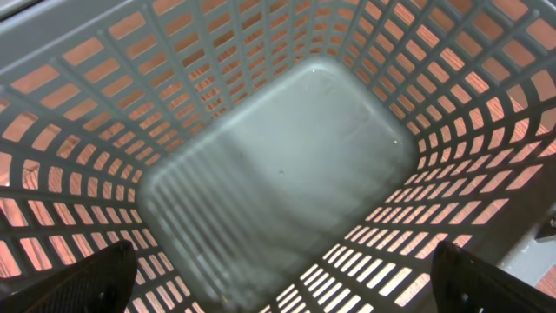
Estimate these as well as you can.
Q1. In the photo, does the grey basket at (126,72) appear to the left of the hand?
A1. yes

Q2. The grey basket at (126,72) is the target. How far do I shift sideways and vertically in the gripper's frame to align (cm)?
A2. 13.1 to the left, 3.2 up

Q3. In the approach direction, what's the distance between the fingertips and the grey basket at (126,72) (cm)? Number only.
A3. 17.6

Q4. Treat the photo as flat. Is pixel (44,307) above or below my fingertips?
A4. below

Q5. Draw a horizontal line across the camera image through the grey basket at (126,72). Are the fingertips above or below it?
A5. below

